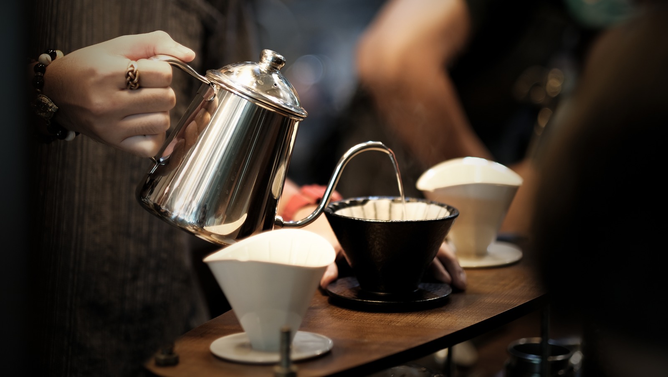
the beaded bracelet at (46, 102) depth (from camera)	0.709 metres
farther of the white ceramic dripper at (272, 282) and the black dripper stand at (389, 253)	the black dripper stand
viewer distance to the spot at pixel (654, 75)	0.512 metres
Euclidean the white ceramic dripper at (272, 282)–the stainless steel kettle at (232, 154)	0.128 metres
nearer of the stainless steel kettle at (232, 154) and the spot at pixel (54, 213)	the stainless steel kettle at (232, 154)
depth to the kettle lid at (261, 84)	0.690 metres
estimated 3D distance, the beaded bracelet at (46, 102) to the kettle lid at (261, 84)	0.178 metres
